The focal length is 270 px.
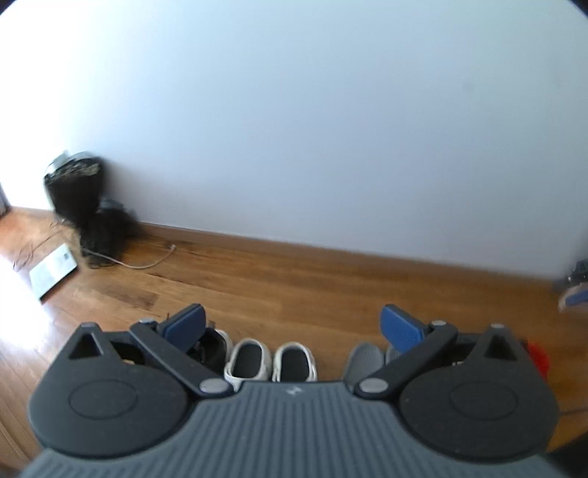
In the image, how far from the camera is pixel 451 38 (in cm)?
37.8

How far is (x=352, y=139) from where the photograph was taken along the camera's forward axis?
582 millimetres

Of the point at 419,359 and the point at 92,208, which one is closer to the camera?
the point at 419,359

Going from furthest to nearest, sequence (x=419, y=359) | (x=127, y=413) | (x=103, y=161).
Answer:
(x=103, y=161)
(x=419, y=359)
(x=127, y=413)

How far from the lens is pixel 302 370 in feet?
1.728

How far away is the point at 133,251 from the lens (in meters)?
0.863

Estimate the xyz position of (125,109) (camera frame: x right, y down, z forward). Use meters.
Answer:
(-0.509, -0.394, 0.618)

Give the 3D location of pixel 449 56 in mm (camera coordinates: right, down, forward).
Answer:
(319, -392, 406)

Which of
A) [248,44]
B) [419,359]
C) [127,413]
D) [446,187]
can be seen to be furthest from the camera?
[446,187]

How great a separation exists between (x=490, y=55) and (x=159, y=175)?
94.7 centimetres

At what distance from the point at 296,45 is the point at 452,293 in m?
0.798

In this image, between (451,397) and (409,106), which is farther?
(409,106)

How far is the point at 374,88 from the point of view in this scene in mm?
497

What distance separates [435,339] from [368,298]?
67.7 cm

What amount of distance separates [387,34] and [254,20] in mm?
282

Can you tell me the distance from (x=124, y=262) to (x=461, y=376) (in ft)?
3.303

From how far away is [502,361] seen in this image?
0.059 metres

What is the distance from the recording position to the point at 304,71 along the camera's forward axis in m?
0.503

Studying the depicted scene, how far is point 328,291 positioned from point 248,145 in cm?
44.8

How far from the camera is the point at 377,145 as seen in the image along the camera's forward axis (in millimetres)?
578

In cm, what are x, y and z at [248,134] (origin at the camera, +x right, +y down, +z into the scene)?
(-12.1, -26.6, 62.2)

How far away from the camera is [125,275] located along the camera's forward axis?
0.775m

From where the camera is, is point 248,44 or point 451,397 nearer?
point 451,397
